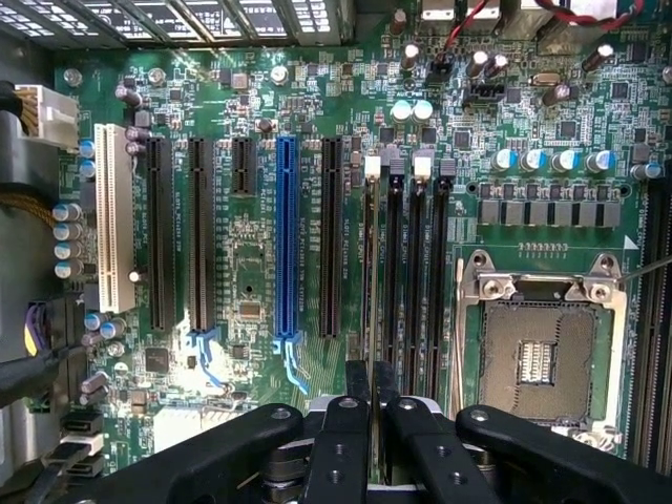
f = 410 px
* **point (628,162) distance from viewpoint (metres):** 0.179
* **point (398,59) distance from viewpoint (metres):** 0.183
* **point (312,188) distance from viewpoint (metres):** 0.191
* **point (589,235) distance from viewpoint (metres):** 0.183
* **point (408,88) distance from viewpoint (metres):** 0.183
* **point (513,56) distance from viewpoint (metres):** 0.179
